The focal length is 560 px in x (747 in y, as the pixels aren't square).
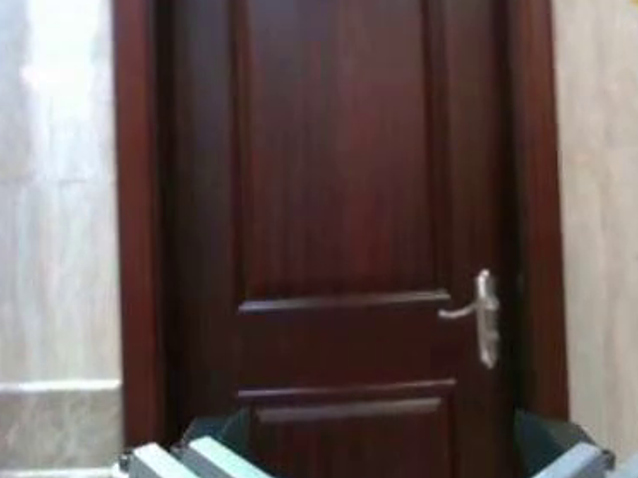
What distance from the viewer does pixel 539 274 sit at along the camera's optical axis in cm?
97.0

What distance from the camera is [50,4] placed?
1.069 metres

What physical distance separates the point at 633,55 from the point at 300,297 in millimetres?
702

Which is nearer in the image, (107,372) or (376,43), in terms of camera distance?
(107,372)

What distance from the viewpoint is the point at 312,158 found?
1.115 meters

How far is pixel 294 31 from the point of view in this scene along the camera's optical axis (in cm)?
112.7

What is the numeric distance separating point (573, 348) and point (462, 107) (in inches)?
15.85

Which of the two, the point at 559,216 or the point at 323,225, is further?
the point at 323,225

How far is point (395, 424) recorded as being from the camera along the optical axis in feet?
3.559

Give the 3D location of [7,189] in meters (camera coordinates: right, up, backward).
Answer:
(-0.561, 0.067, -1.054)

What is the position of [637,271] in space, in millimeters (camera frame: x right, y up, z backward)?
(572, -44, -974)

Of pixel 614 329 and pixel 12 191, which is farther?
pixel 12 191

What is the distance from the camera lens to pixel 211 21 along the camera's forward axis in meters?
1.136

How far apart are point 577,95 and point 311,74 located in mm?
501

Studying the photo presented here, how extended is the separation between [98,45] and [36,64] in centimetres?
11.5

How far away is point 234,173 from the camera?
1.121 metres

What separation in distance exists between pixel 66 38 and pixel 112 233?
11.24 inches

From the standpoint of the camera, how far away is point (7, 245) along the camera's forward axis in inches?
41.26

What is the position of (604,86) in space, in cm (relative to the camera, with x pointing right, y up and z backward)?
(51.7, 20.7, -98.6)

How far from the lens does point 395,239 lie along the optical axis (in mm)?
1099

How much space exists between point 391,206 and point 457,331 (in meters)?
0.223
